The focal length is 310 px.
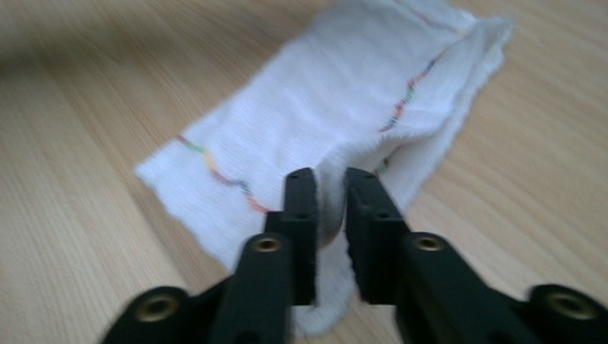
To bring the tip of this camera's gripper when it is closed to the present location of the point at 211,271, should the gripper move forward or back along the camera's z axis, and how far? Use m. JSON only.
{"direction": "forward", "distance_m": 0.037}

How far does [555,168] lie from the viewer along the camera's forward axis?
0.654 feet

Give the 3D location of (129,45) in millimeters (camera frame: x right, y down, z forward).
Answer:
(-132, -96, 235)

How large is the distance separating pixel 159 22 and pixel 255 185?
178 mm

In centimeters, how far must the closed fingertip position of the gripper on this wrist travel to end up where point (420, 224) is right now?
8.5

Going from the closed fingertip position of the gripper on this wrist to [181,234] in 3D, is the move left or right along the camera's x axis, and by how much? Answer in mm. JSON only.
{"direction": "left", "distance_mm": 72}

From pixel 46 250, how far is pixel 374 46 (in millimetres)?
242

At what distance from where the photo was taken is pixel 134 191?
171 mm

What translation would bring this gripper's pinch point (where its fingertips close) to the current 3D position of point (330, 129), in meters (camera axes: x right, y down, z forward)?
(0.008, -0.033, 0.080)

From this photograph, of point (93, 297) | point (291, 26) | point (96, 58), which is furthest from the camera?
point (291, 26)

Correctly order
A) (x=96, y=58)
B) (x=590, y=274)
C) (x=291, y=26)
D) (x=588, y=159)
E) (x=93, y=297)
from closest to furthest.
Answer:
1. (x=93, y=297)
2. (x=590, y=274)
3. (x=588, y=159)
4. (x=96, y=58)
5. (x=291, y=26)

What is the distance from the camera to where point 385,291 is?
76 mm

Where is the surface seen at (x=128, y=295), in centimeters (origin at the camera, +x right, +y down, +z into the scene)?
(-8.1, 5.8, 14.3)

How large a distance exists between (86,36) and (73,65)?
0.110ft

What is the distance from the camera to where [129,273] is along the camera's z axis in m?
0.15

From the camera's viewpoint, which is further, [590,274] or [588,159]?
[588,159]

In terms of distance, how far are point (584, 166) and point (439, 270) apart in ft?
0.69

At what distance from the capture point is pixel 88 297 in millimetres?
142

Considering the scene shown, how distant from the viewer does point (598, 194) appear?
0.625ft

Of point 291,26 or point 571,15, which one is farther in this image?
point 571,15

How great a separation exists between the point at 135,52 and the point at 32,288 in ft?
0.56

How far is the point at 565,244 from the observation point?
0.17 metres

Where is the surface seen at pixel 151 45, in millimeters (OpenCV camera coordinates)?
(-116, -97, 237)

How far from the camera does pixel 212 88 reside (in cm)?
21.7

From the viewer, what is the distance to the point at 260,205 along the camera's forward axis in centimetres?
16.7

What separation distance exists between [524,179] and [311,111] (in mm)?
139

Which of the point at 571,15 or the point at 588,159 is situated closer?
the point at 588,159
